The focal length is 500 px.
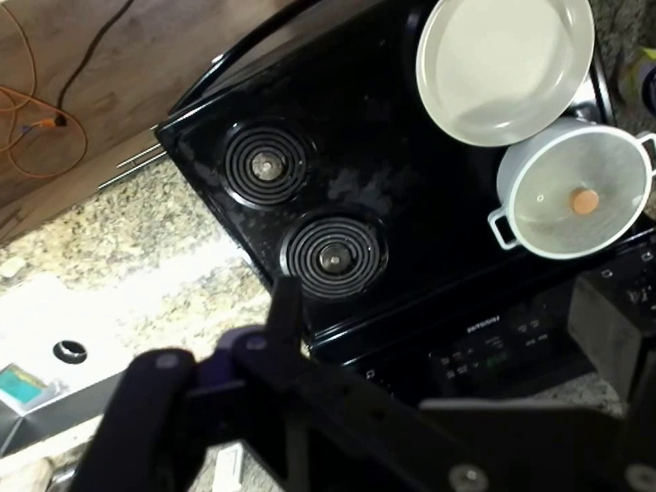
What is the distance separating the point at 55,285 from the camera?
3.671 feet

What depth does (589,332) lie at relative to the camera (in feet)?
0.484

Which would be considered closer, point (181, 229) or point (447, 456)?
point (447, 456)

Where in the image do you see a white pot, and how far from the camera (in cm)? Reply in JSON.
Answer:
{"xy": [579, 191], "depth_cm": 86.6}

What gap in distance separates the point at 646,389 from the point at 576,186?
88.1 centimetres

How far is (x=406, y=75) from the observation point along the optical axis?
89.4 centimetres

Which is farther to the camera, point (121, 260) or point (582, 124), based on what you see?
point (121, 260)

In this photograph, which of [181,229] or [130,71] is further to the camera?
[130,71]

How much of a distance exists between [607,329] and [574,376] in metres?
0.840

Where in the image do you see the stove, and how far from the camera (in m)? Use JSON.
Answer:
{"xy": [378, 157], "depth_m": 0.960}

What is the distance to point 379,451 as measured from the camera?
76 mm

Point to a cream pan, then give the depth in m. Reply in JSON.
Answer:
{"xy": [502, 61], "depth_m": 0.882}

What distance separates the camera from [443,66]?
882mm

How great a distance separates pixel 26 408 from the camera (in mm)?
1298

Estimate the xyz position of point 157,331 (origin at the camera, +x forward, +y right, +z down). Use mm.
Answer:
(1197, -400, 202)

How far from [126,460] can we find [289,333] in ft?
0.165

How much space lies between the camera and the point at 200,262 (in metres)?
1.109

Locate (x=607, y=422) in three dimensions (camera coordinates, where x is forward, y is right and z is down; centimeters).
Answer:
(8.9, 5.1, 3.2)

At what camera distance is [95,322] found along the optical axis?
1.174 metres

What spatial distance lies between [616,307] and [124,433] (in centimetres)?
12.3
